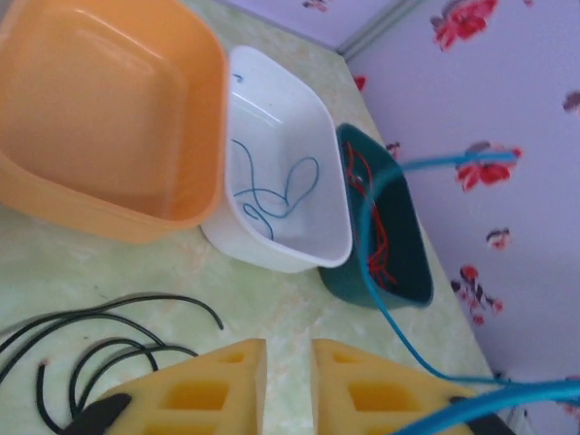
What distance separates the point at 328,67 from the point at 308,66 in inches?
3.03

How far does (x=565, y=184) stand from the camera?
644 mm

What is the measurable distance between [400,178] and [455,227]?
0.250 meters

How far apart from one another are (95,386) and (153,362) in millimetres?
40

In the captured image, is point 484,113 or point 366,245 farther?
point 484,113

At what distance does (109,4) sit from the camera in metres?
0.347

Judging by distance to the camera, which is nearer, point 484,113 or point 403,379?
point 403,379

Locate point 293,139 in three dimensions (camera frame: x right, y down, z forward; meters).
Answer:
(0.005, -0.104, 0.506)

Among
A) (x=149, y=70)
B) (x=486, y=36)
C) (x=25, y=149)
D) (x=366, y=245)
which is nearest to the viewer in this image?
(x=25, y=149)

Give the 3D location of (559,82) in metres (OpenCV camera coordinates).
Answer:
(0.447, -0.225, 0.633)

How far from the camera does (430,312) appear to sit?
1.998 ft

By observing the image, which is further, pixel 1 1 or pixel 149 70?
pixel 149 70

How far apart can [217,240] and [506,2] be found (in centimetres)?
67.5

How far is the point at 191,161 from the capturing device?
34.3 cm

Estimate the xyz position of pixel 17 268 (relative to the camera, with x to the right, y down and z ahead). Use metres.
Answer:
(-0.173, 0.032, 0.238)

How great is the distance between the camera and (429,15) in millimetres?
742

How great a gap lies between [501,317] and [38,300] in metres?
0.754

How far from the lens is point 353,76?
0.858 meters

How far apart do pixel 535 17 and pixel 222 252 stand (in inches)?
26.22

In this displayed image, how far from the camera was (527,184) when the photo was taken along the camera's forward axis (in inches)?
26.65

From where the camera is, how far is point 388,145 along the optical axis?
82.8 centimetres

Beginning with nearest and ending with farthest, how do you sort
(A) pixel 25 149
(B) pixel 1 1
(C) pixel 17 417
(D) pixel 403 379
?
(D) pixel 403 379
(C) pixel 17 417
(A) pixel 25 149
(B) pixel 1 1

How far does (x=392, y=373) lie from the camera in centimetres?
7.0
